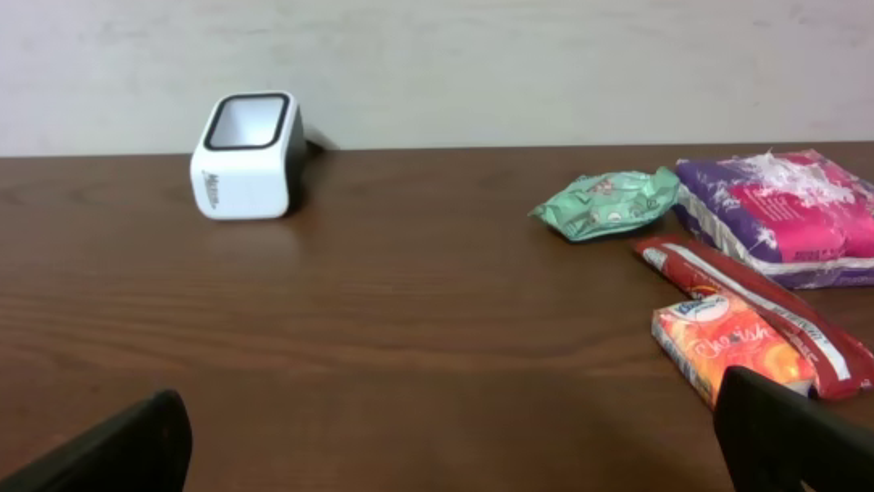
How much lateral travel brings the tool tip in line with the orange packet at (728,344)? 0.161 m right
How much lateral travel brings the tool tip in line with the scanner at (247,155)? 0.169 m left
Tell me the along-axis distance from the gripper's tips to the orange packet at (728,344). ~0.168 m
